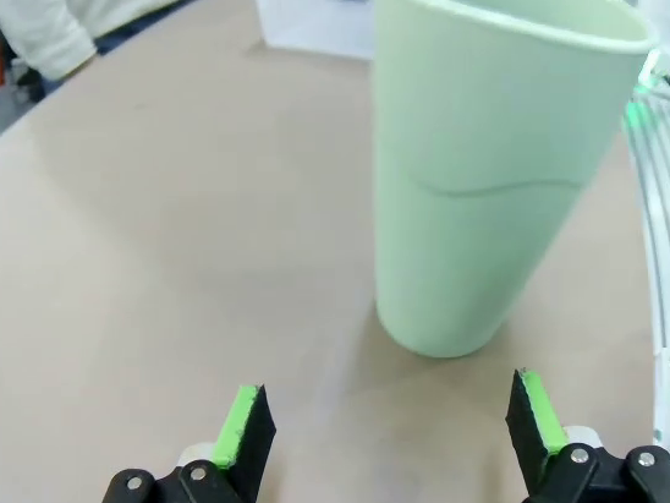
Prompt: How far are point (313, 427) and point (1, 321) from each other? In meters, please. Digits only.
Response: 0.211

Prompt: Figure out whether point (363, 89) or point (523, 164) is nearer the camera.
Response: point (523, 164)

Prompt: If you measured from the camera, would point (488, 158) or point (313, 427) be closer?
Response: point (488, 158)

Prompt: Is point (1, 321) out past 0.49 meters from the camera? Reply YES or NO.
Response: NO

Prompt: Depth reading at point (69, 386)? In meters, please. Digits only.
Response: 0.200

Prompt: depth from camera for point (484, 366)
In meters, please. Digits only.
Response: 0.203

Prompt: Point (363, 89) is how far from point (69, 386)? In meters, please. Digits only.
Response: 0.322

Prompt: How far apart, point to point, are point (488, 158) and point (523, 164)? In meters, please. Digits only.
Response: 0.010

